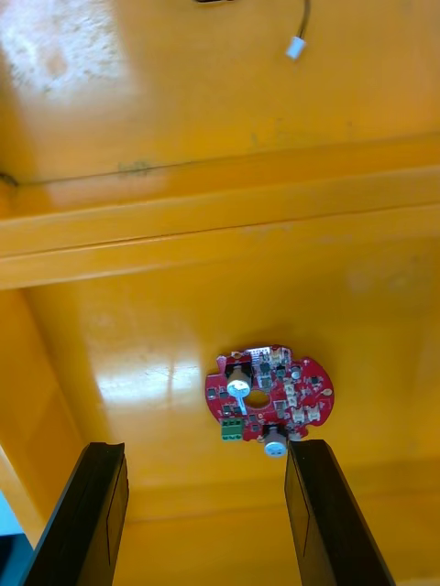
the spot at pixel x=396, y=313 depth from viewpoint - 24.3 cm.
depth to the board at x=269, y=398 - 26.0 cm.
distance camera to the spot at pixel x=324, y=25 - 17.2 cm.
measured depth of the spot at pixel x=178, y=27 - 17.0 cm.
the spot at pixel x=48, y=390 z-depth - 24.8 cm.
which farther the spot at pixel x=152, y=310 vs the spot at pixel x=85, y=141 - The spot at pixel x=152, y=310.
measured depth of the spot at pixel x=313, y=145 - 19.5 cm.
